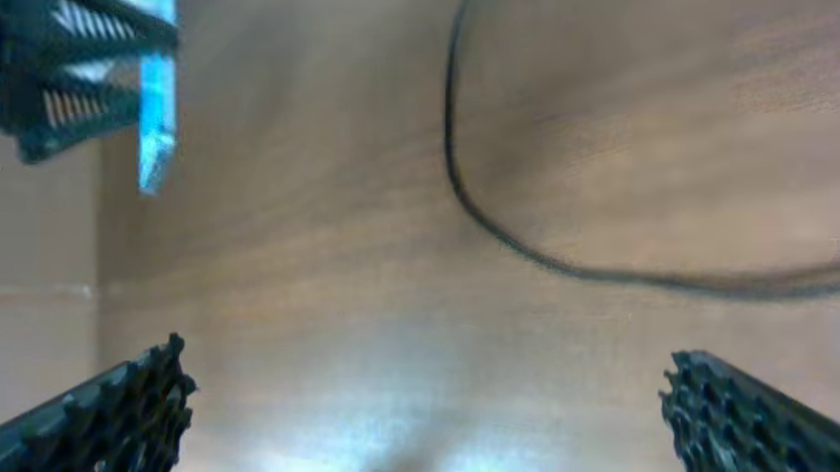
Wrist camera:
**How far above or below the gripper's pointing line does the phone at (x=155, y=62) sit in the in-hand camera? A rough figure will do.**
up by 2 centimeters

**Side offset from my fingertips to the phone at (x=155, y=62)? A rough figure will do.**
left by 16 centimeters

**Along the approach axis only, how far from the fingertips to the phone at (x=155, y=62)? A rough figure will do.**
about 22 centimeters

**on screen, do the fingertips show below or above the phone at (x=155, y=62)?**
below

